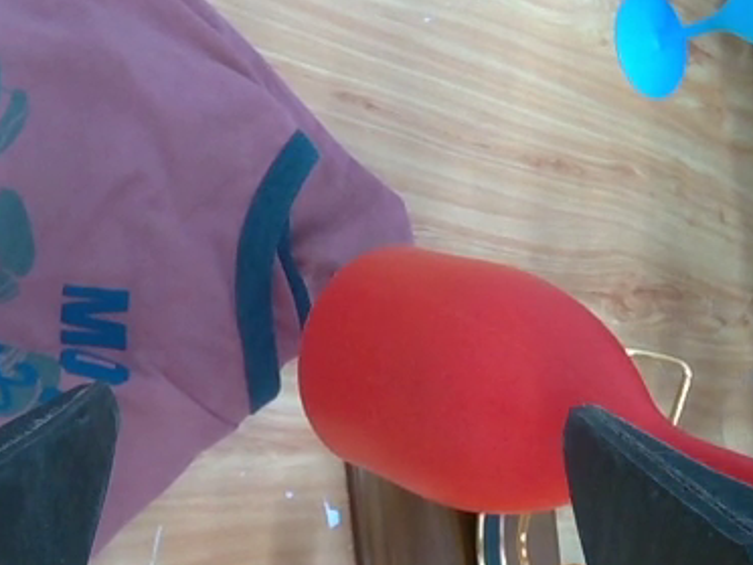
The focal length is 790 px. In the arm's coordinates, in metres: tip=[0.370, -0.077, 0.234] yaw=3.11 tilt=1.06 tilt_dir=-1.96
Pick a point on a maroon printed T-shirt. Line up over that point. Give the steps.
Maroon printed T-shirt: pixel (23, 181)
Going straight down, the gripper lands at: (66, 383)
Offset right in the picture ≈ -0.028 m
Offset up in the picture ≈ 0.077 m
Picture right, in the arm's axes = (cos(yaw), sin(yaw)) = (cos(3.11), sin(3.11)) = (-1.000, 0.032)
Picture up, in the arm's axes = (-sin(yaw), cos(yaw)) = (-0.032, -1.000)
Move = offset right · picture right + offset up · picture up = -0.028 · (-1.000, 0.032) + 0.077 · (-0.032, -1.000) = (0.026, -0.078) m
Goal = tip + move = (0.370, -0.077) + (0.026, -0.078) = (0.396, -0.155) m
Distance to move = √(0.026² + (-0.078)²) = 0.082 m
Lined up before the move (within 0.02 m)? 0.082 ≥ 0.02, so no
